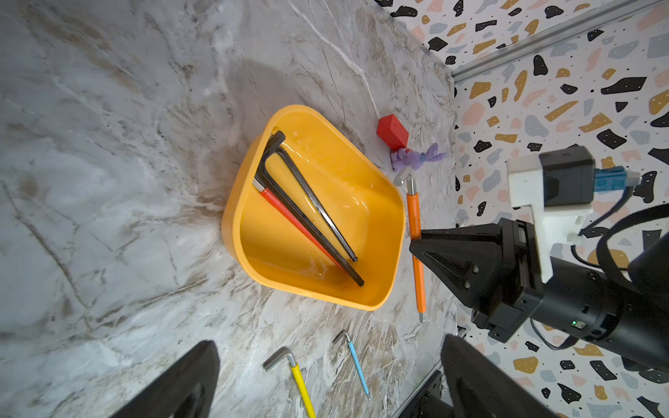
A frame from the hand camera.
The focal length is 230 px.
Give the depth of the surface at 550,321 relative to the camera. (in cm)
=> About 19.4 cm
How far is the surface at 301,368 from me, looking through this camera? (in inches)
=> About 12.0 in
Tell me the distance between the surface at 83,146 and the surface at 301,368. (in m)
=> About 0.302 m
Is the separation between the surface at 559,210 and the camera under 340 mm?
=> Yep
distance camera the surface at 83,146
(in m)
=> About 0.170 m
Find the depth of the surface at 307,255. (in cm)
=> About 30.2 cm
